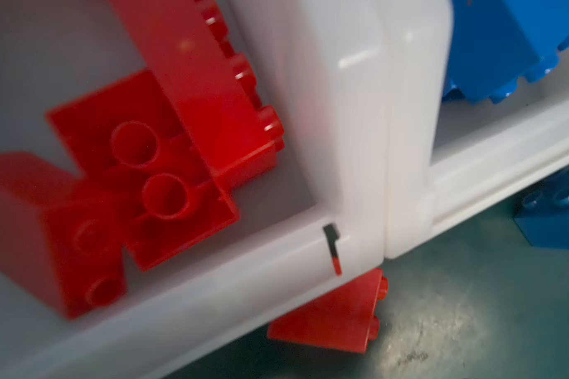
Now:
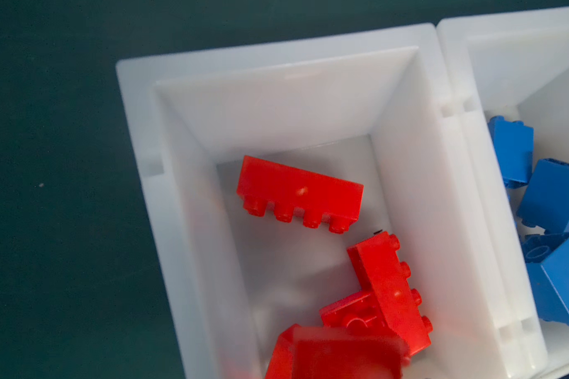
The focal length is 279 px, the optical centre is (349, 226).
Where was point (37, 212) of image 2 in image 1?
out of view
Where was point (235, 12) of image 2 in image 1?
out of view
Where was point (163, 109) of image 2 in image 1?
out of view
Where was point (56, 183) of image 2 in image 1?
out of view
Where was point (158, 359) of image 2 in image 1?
out of view
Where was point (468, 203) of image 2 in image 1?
out of view
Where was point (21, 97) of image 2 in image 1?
out of view
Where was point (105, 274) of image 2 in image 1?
out of view
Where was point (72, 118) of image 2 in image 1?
out of view
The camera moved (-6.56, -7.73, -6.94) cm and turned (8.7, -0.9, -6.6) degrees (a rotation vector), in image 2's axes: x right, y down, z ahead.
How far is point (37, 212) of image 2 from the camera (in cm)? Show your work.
Same point in image 1: out of view, so can't triangulate
Depth ~ 15.3 cm
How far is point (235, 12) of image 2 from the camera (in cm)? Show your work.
Same point in image 1: out of view, so can't triangulate
Depth ~ 18.2 cm
